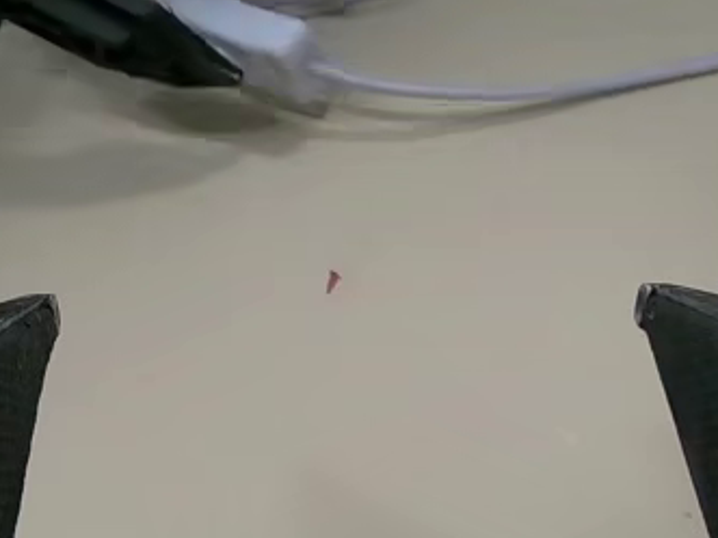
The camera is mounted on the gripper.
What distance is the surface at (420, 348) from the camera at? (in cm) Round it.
22 cm
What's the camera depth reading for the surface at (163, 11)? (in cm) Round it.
23 cm
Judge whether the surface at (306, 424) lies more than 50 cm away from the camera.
No
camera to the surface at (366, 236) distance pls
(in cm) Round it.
24 cm
